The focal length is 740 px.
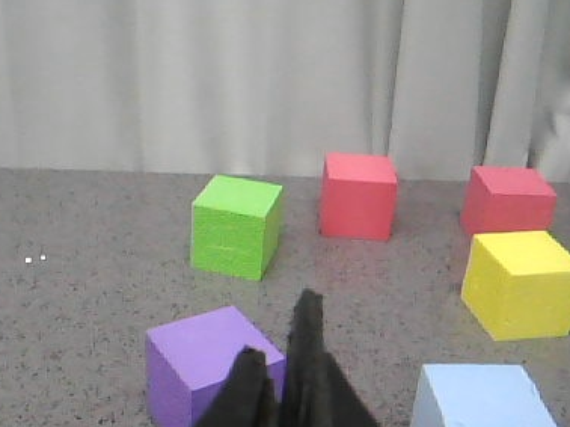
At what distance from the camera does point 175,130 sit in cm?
75.7

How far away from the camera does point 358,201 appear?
65.3cm

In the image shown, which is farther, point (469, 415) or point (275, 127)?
point (275, 127)

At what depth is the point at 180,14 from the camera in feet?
2.317

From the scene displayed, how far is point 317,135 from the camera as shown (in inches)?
30.41

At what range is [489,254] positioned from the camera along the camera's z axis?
0.545 metres

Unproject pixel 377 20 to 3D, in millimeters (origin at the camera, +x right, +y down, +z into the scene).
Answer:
(91, -189, 732)

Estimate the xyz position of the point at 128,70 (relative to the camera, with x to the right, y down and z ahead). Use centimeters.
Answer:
(-15.1, -13.9, 72.5)

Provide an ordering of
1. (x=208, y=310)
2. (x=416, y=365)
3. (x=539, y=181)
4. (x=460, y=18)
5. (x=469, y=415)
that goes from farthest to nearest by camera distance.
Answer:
(x=460, y=18) > (x=539, y=181) > (x=208, y=310) > (x=416, y=365) > (x=469, y=415)

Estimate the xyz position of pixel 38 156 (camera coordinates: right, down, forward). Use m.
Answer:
(-0.249, -0.058, 0.753)

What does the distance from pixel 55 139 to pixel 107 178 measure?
0.214 ft

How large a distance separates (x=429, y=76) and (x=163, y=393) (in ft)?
1.485

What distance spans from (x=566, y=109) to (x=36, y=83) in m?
0.545

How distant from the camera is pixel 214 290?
1.898ft

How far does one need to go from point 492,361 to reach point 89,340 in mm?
283

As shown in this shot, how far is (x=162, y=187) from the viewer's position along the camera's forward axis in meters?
0.737

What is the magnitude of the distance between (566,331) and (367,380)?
0.170 m

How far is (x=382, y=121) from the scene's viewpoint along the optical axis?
0.777m

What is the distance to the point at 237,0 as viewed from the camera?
2.311ft

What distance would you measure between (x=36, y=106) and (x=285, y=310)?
34.5cm

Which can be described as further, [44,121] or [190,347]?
[44,121]

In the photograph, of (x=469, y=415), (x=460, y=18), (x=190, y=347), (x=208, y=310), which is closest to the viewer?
(x=469, y=415)

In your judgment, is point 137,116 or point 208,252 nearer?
point 208,252
